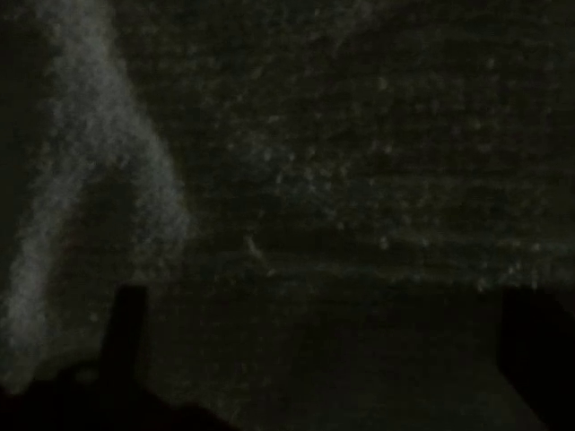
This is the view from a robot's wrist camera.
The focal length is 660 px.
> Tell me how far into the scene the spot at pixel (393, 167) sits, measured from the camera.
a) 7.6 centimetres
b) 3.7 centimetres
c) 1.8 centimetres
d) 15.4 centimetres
d) 15.4 centimetres
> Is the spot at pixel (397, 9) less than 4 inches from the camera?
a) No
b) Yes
a) No
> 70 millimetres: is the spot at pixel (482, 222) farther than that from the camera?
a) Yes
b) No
a) Yes
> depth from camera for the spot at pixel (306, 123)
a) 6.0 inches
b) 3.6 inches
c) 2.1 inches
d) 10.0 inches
a) 6.0 inches
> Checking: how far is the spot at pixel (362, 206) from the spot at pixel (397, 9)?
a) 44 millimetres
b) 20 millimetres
a) 44 millimetres
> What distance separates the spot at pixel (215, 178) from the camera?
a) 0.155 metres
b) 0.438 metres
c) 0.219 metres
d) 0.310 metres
a) 0.155 metres
